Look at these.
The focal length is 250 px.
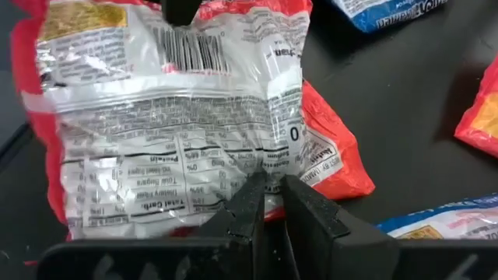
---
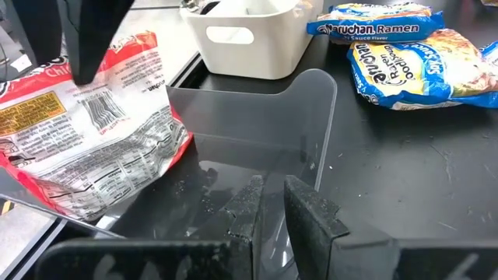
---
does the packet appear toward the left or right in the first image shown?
Left
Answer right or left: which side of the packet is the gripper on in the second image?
Left
